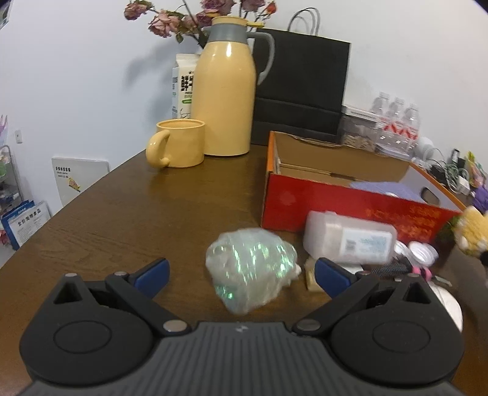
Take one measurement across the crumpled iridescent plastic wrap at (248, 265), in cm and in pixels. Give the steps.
True size ≈ 6.5 cm
Opposite edges: (213, 284), (291, 244)
Apparent size = √((291 − 213)² + (284 − 244)²) = 88 px
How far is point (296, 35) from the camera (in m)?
0.456
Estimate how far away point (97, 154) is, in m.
0.811
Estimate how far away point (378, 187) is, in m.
0.316
